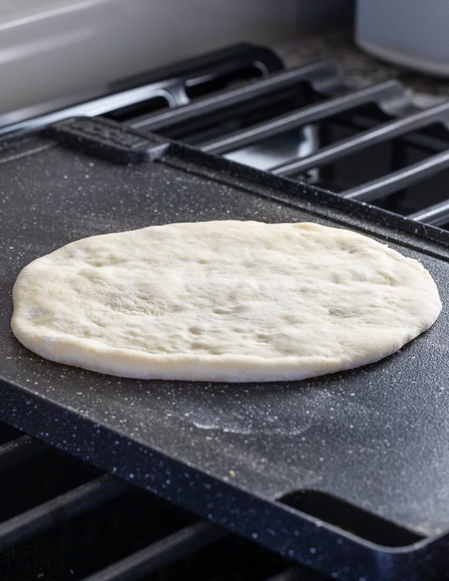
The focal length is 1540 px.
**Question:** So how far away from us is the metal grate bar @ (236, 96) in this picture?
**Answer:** About 1.103 m.

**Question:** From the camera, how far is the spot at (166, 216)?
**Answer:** About 0.912 m.

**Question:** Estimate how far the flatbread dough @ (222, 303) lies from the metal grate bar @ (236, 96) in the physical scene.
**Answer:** About 0.332 m.

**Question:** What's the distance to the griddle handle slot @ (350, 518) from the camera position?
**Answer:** About 0.671 m.

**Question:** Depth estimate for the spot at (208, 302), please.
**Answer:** About 0.807 m.

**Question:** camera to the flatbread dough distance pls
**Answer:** About 0.805 m.

